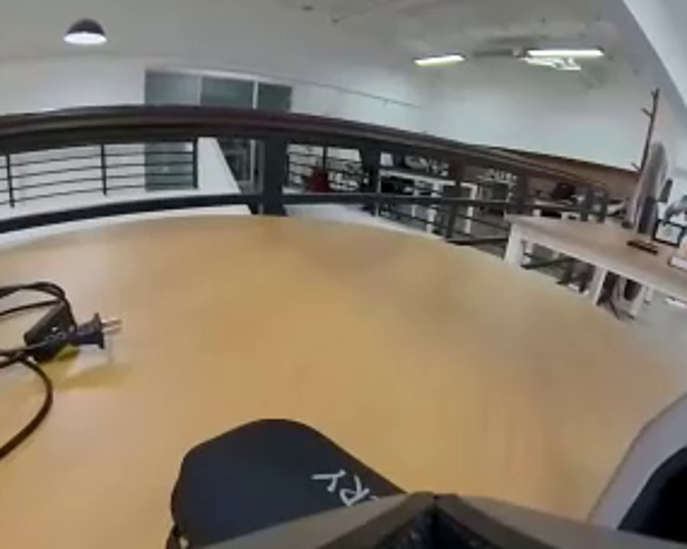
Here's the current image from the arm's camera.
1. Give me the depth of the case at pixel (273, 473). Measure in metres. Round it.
0.12
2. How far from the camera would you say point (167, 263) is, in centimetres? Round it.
48
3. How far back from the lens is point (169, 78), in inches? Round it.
206
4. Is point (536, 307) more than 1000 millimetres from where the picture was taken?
no
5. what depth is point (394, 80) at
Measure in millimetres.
6353
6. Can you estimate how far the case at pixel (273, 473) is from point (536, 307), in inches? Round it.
16
